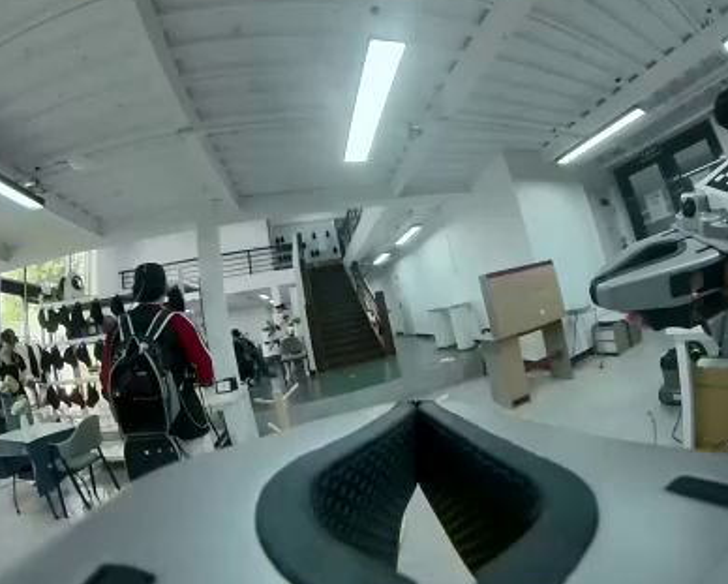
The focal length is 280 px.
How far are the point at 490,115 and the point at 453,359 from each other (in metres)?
3.192

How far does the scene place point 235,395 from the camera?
7.555 feet

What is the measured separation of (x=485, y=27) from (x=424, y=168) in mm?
2262

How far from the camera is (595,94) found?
6.763 ft

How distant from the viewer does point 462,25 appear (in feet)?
4.491

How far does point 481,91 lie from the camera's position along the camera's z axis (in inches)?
82.73

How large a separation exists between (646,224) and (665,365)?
3.780 metres

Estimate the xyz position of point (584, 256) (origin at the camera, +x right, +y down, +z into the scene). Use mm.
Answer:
(3085, -462, 3253)

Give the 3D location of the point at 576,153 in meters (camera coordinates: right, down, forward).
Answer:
(2.520, -1.658, 2.577)

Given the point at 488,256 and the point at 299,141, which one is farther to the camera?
the point at 488,256

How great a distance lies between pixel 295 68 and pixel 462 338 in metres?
4.342

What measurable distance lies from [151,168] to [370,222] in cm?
324.7

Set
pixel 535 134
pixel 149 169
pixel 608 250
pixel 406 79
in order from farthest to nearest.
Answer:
1. pixel 608 250
2. pixel 535 134
3. pixel 149 169
4. pixel 406 79

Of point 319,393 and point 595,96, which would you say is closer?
point 595,96

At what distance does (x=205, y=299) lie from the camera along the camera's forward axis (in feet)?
10.759

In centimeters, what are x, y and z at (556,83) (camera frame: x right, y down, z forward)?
(182.8, -204.3, 195.0)

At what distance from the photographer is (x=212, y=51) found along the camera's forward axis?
136.9cm

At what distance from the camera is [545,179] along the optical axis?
3.296 meters

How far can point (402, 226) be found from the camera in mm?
5202

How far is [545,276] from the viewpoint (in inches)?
101.79

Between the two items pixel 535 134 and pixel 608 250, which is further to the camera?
pixel 608 250

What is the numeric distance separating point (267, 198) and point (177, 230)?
126.0 centimetres

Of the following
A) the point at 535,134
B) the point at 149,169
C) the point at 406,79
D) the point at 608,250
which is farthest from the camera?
the point at 608,250
